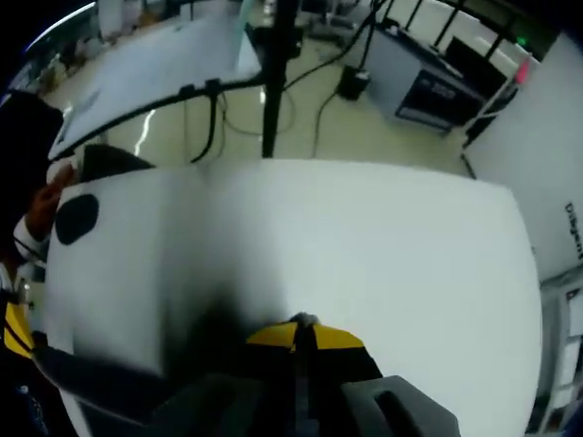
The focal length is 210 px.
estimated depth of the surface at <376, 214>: 27 cm.
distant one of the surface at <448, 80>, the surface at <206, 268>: The surface at <448, 80>.
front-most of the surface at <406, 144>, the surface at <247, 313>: The surface at <247, 313>.
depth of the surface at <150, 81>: 15 cm.
